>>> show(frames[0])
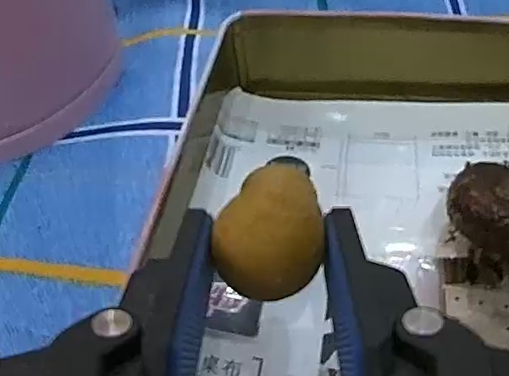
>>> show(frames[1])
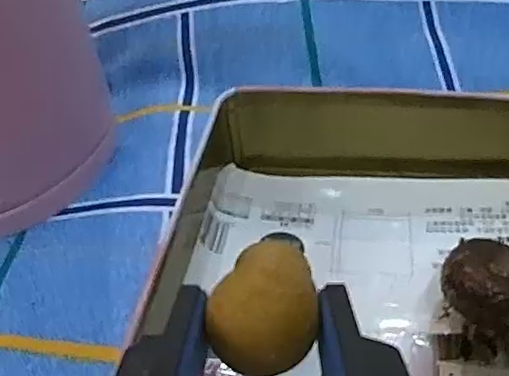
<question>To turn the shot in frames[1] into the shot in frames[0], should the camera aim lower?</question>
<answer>Yes</answer>
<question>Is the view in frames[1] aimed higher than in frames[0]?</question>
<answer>Yes</answer>
